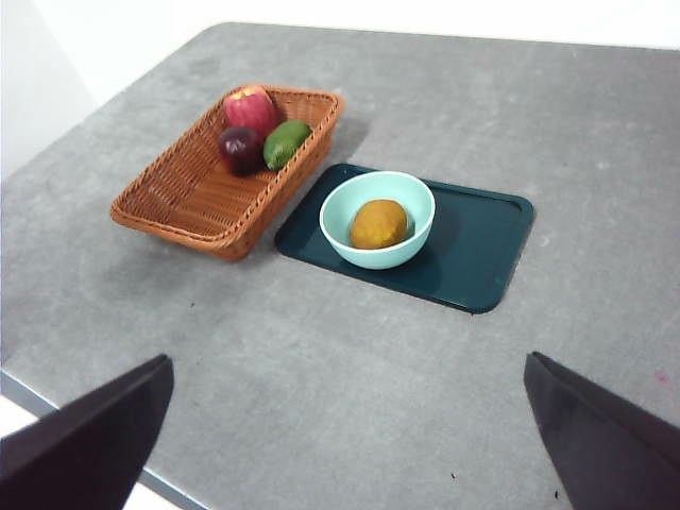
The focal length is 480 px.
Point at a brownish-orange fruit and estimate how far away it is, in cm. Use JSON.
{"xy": [379, 223], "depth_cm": 49.2}
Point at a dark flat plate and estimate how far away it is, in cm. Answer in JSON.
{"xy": [478, 250], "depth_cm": 50.5}
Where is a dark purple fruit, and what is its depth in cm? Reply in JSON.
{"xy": [241, 147], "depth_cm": 61.1}
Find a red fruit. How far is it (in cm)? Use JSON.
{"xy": [252, 109], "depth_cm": 64.6}
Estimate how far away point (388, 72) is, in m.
0.779
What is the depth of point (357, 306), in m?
0.490
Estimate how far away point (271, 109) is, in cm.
66.2
